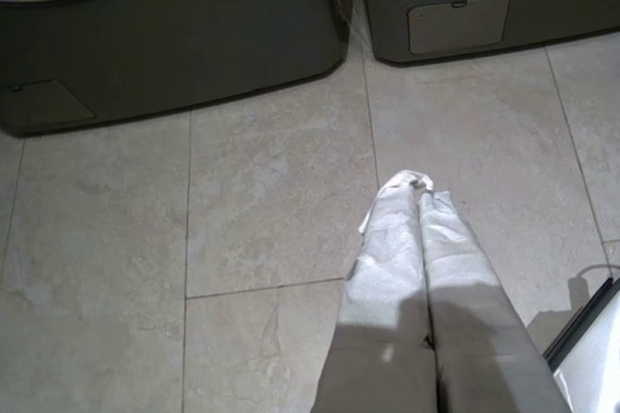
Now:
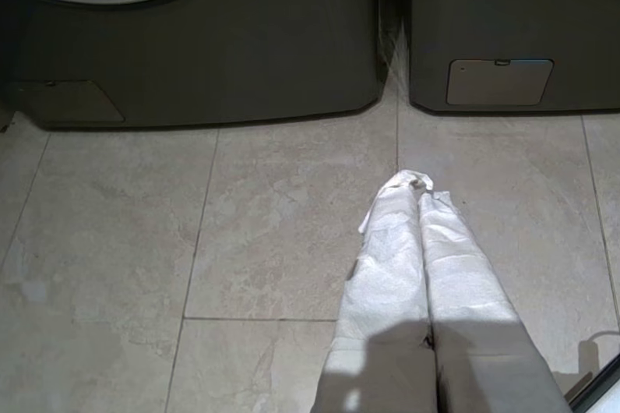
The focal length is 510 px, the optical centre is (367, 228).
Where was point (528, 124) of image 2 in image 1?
[494, 62]
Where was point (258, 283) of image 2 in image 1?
[253, 255]
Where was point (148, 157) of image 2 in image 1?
[125, 149]
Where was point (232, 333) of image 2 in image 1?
[235, 306]
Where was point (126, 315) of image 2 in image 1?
[131, 305]
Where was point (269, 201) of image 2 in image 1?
[251, 175]
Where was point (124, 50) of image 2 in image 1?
[82, 44]
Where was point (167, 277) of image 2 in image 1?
[163, 262]
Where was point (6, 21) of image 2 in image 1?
out of view
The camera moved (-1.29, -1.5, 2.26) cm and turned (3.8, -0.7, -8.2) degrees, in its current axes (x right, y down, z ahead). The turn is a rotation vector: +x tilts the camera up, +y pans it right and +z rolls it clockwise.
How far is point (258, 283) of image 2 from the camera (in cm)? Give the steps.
Match in image 1: (253, 255)
Lens distortion: small
Without the rotation = (253, 255) rotated by (-3.8, 0.7, 8.2) degrees = (254, 273)
Shift in y = 273 − 283 = -10 px
Pixels from centre = 273 − 228 = 45 px
Depth = (focal length × move down − pixels from centre × move ahead) / shift = (510 × (-1.5) − 45 × 2.26) / (-10) = (-765 − 101.7) / (-10) = -866.7 / (-10) = 86.7 cm
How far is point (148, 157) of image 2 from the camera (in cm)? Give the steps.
Match in image 1: (125, 149)
Lens distortion: small
Without the rotation = (125, 149) rotated by (-3.8, 0.7, 8.2) degrees = (146, 151)
Shift in y = 151 − 157 = -6 px, too small to triangulate
Depth ≈ 98.0 cm
